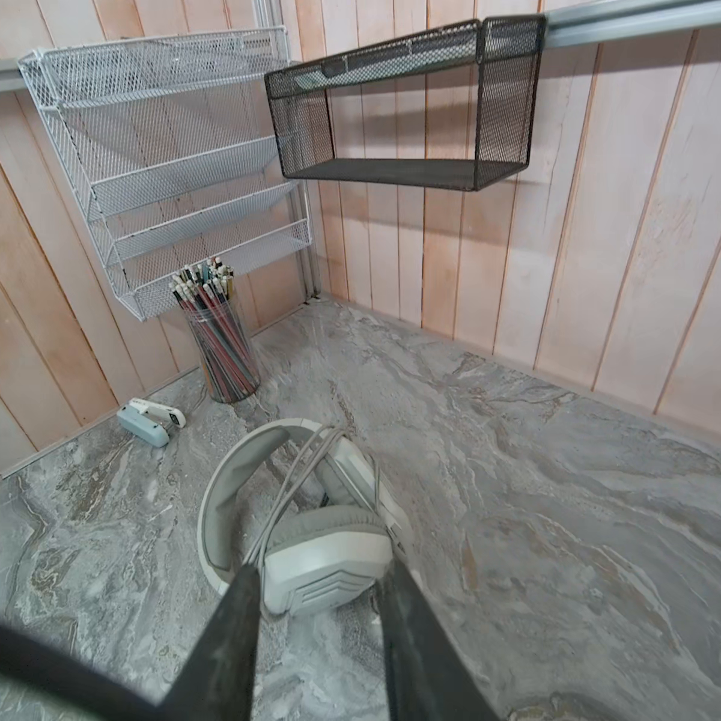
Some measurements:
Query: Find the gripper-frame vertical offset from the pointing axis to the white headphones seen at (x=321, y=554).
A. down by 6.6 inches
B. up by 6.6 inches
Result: A.
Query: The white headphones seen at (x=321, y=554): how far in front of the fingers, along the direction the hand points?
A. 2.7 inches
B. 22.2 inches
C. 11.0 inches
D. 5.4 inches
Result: D.
